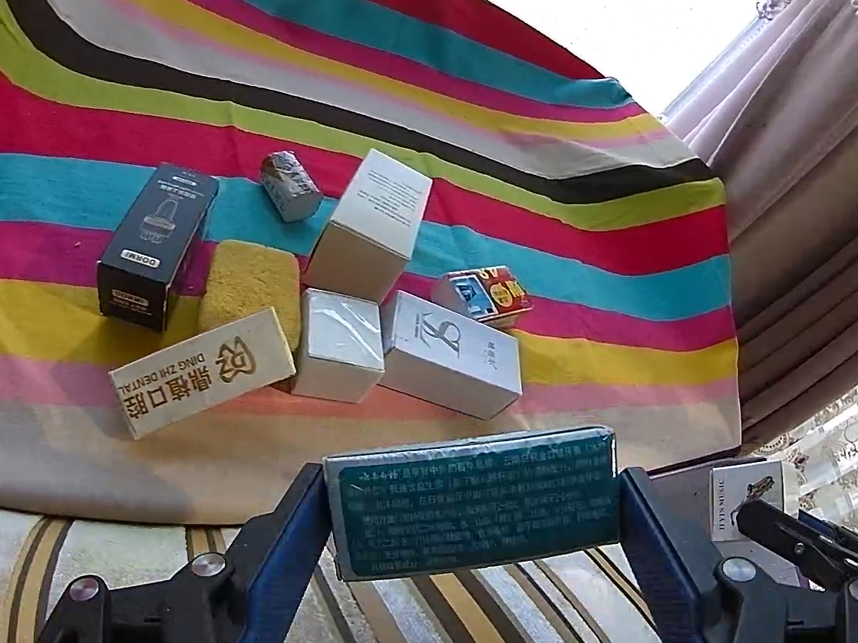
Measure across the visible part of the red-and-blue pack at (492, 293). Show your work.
Real size ≈ 6.5 cm
Edge pixels: (444, 274), (530, 309)
Apparent size = √((530 − 444)² + (309 − 274)²) = 93 px
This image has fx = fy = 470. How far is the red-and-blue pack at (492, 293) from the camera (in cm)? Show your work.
Depth = focal length × real size / apparent size = 470 × 6.5 / 93 = 32.8 cm
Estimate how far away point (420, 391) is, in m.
0.26
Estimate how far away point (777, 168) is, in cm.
51.0
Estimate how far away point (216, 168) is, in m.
0.28
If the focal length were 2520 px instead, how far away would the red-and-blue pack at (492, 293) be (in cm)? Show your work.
Depth = focal length × real size / apparent size = 2520 × 6.5 / 93 = 176.1 cm
